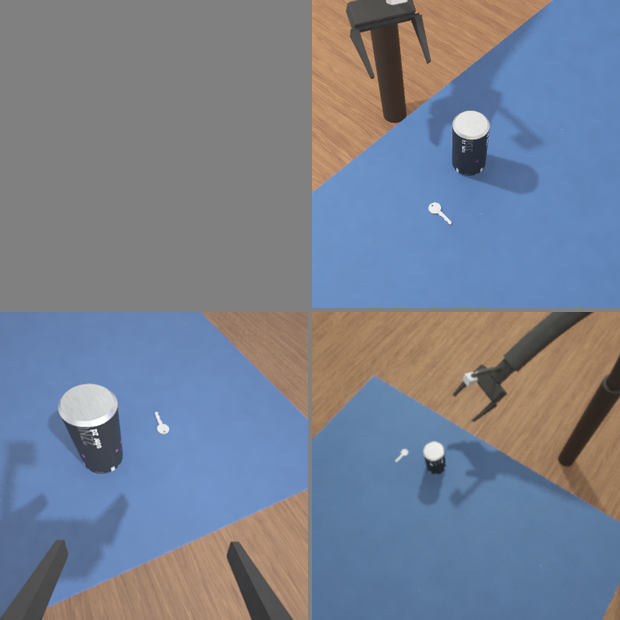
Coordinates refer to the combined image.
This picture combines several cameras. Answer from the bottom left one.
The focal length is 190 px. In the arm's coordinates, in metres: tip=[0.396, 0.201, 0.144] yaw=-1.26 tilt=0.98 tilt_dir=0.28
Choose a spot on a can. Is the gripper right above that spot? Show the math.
Can: pixel (93, 426)
Going straight down, the gripper lands at: (140, 557)
Error right in the image ≈ -0.058 m
Error up in the image ≈ 0.121 m
Image right, in the arm's axes = (cos(yaw), sin(yaw)) = (cos(-1.26), sin(-1.26)) = (0.306, -0.952)
Image up, in the arm's axes = (-sin(yaw), cos(yaw)) = (0.952, 0.306)
Move = error right * image right + error up * image up = -0.058 * (0.306, -0.952) + 0.121 * (0.952, 0.306) = (0.097, 0.092) m
Goal = tip + move = (0.396, 0.201) + (0.097, 0.092) = (0.493, 0.293) m
Length of the move = sqrt(0.097^2 + 0.092^2) = 0.134 m
Lined up (within 0.02 m)? 0.134 >= 0.02, so no
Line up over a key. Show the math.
Key: pixel (161, 426)
Going straight down, the gripper lands at: (140, 557)
Error right in the image ≈ 0.031 m
Error up in the image ≈ 0.222 m
Image right, in the arm's axes = (cos(yaw), sin(yaw)) = (cos(-1.26), sin(-1.26)) = (0.306, -0.952)
Image up, in the arm's axes = (-sin(yaw), cos(yaw)) = (0.952, 0.306)
Move = error right * image right + error up * image up = 0.031 * (0.306, -0.952) + 0.222 * (0.952, 0.306) = (0.221, 0.038) m
Goal = tip + move = (0.396, 0.201) + (0.221, 0.038) = (0.617, 0.239) m
Length of the move = sqrt(0.221^2 + 0.038^2) = 0.224 m
Lined up before the move (within 0.02 m)? 0.224 >= 0.02, so no
